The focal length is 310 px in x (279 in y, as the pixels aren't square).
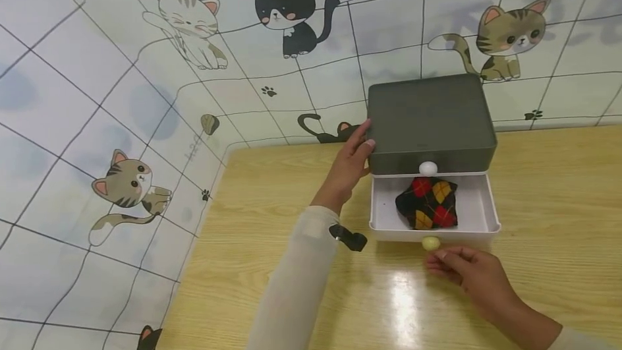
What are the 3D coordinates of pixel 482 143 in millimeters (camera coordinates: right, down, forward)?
(266, -53, 488)

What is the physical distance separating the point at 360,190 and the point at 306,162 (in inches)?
6.34

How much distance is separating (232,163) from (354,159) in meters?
0.475

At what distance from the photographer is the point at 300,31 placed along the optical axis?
57.4 centimetres

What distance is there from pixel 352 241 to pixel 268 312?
6.81 inches

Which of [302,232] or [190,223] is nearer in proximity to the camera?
[302,232]

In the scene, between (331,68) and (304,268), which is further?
(331,68)

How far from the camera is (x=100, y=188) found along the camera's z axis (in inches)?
20.51

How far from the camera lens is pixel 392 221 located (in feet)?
1.865

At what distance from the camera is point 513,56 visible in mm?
592

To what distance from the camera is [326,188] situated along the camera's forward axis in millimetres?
514

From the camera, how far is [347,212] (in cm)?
71.5

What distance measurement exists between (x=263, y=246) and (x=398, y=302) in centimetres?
30.6

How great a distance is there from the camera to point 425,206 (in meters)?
0.548

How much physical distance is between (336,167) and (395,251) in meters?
0.248

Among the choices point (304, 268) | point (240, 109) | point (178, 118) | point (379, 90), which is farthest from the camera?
point (240, 109)

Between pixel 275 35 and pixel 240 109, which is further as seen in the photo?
pixel 240 109

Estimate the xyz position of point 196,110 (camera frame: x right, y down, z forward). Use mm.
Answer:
(-282, -178, 770)

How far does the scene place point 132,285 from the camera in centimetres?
57.0

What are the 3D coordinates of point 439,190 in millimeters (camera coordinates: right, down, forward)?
(224, 29, 549)

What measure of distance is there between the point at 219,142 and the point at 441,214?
0.589 meters

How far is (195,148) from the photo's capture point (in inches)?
29.67

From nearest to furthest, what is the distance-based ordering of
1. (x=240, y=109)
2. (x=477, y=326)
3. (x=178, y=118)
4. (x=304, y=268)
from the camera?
1. (x=304, y=268)
2. (x=477, y=326)
3. (x=178, y=118)
4. (x=240, y=109)
